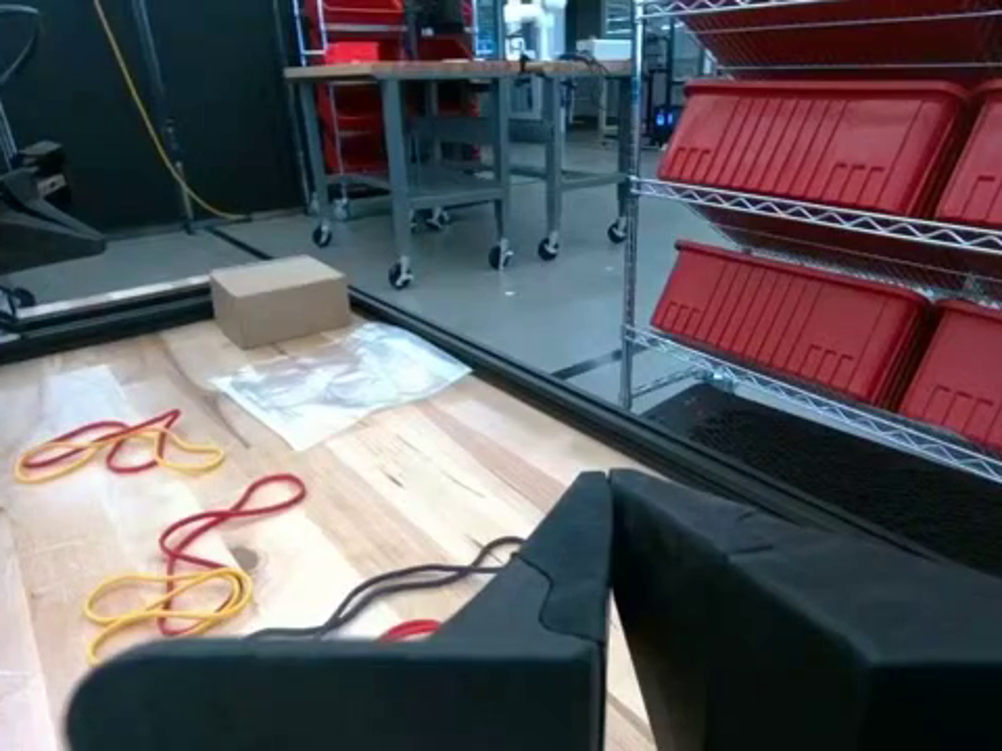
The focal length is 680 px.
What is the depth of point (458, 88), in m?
3.998
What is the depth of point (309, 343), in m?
0.634
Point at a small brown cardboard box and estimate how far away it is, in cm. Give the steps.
Position in the image: (280, 299)
Edge pixels: (216, 311), (345, 289)
Apparent span = √((345 - 216)² + (311 - 289)²) = 131 px
Physical span ≈ 12.2 cm
Depth = focal length · physical span / apparent span = 680 · 12.2 / 131 = 63.3 cm
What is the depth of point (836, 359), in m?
1.246
